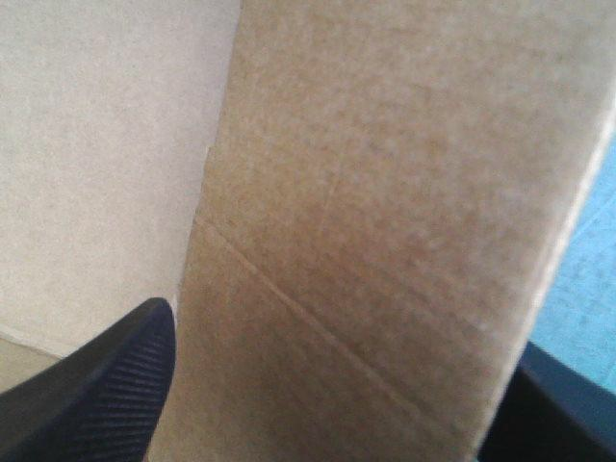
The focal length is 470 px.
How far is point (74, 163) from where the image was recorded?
201 mm

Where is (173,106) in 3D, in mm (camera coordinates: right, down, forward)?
(-53, -41, 191)

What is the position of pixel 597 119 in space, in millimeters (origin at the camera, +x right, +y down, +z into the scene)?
(39, -12, 64)

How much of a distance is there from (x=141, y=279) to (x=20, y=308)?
6.0cm

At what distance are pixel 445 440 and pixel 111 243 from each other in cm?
16.5

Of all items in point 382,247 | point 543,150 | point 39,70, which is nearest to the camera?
point 543,150

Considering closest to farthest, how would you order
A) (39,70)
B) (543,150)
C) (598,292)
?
(543,150) < (598,292) < (39,70)

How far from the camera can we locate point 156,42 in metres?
0.188

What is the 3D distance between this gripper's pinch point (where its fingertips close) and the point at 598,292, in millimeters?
119

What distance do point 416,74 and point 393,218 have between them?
2.7cm

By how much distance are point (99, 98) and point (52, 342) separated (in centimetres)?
11.0

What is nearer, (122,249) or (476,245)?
(476,245)

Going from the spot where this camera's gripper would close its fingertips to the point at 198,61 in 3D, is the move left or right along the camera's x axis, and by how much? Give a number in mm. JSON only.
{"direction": "left", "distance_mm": 43}

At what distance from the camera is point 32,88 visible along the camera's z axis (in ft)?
0.652

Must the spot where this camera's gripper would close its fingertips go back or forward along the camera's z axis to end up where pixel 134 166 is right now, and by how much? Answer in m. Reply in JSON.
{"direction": "forward", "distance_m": 0.075}

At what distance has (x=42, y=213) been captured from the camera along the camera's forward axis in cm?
20.6

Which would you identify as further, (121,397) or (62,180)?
(62,180)

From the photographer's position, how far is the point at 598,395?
0.260ft

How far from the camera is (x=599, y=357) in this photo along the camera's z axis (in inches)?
7.08

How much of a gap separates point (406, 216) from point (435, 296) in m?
0.015

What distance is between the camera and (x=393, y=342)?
8.9 cm

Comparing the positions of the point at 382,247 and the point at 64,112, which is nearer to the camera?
the point at 382,247

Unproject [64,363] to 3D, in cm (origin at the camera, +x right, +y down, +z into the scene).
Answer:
(-4.4, 2.8, 8.7)

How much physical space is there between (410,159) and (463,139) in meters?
0.011

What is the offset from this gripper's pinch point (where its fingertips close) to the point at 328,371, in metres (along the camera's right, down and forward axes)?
(0.003, 0.003, -0.020)

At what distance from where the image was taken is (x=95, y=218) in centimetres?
20.3

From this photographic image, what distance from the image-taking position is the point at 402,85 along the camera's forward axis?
3.57 inches
